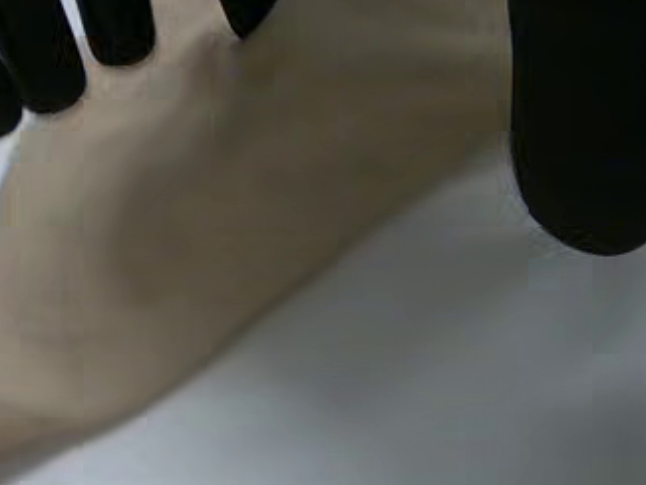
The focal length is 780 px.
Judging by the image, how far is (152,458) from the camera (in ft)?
0.59

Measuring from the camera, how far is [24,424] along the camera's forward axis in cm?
21.3

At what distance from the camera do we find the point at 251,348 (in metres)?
0.18

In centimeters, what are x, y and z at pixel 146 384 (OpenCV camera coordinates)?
(-4.4, 3.6, 19.3)

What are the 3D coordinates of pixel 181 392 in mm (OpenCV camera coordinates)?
(-34, 36, 185)

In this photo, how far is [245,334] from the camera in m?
0.18

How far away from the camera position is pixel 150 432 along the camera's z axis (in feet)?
0.61

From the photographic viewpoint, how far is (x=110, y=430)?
0.641ft

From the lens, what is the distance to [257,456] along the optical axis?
15.9 cm

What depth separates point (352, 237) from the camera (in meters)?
0.17

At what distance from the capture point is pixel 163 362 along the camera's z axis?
0.19m
